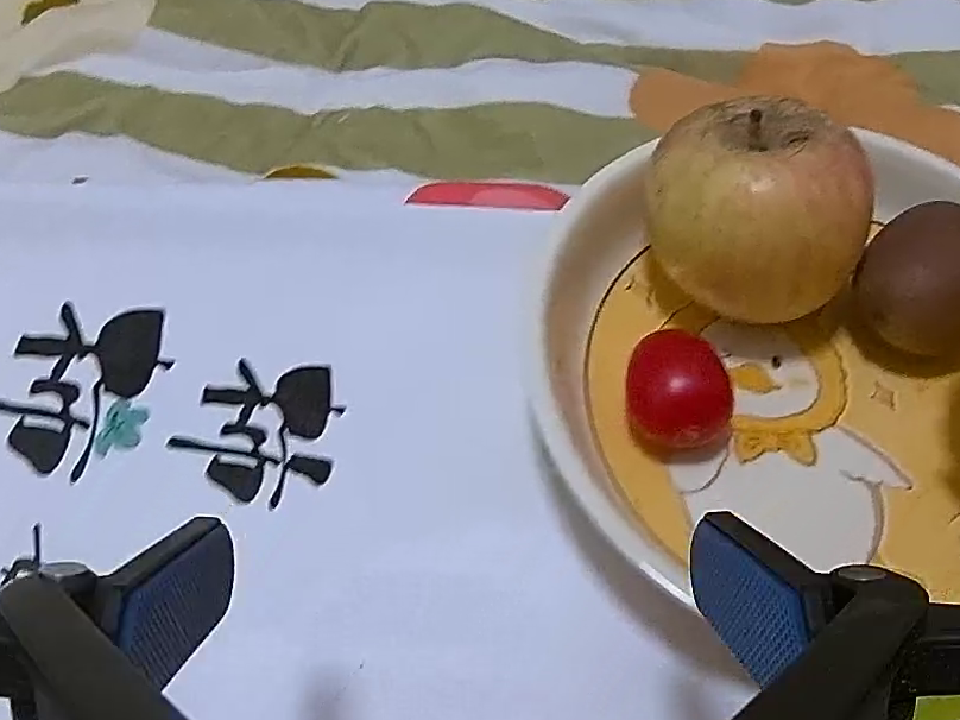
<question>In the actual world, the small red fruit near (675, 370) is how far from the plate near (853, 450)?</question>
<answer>65mm</answer>
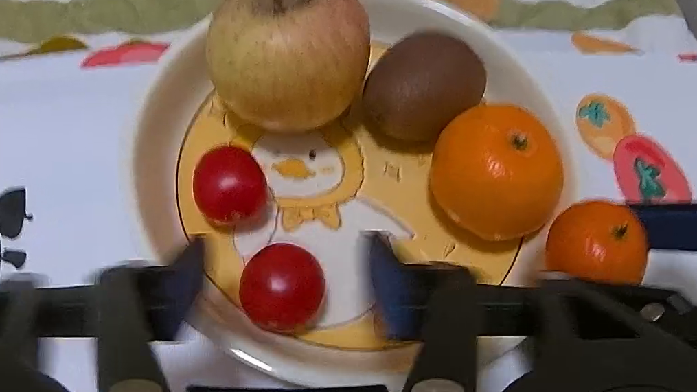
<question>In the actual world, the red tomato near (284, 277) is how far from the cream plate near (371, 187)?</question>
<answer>69mm</answer>
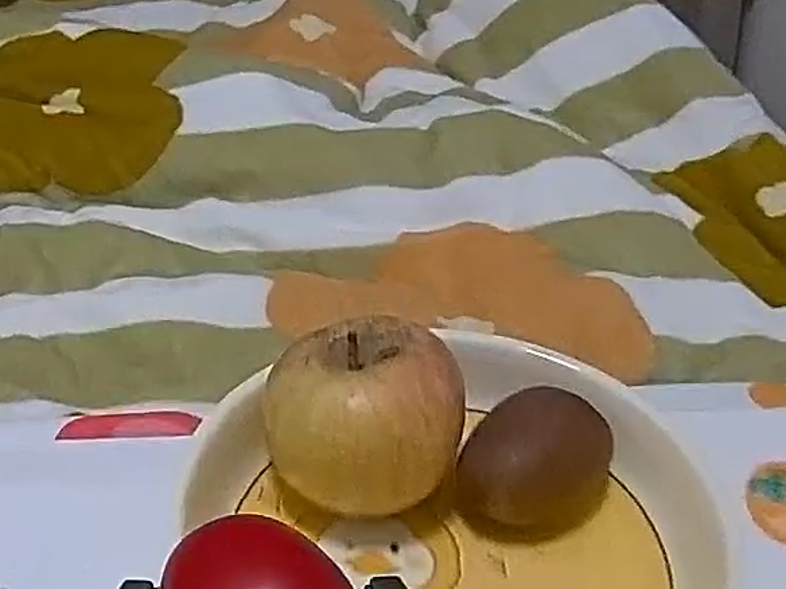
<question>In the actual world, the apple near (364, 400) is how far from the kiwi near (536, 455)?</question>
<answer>69mm</answer>
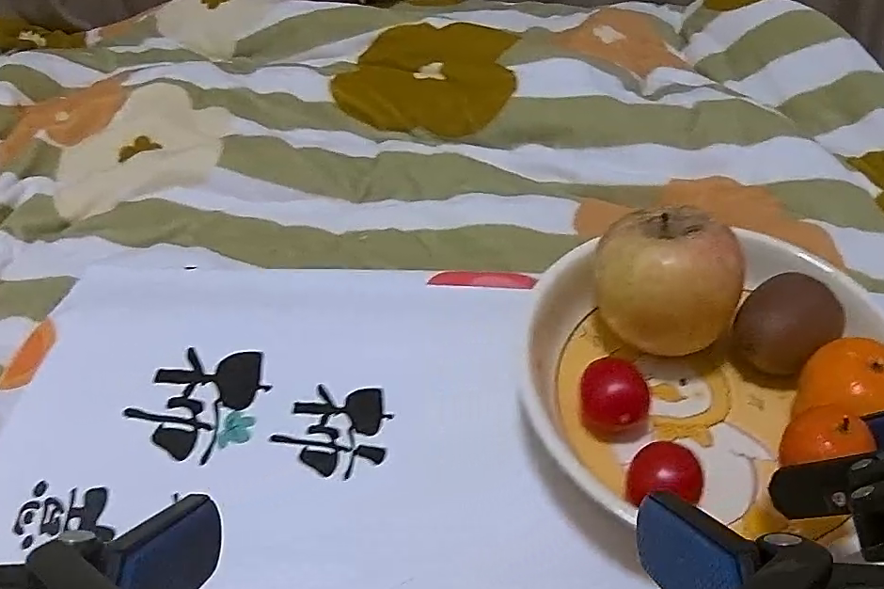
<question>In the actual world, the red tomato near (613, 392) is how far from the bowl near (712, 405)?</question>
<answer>58mm</answer>
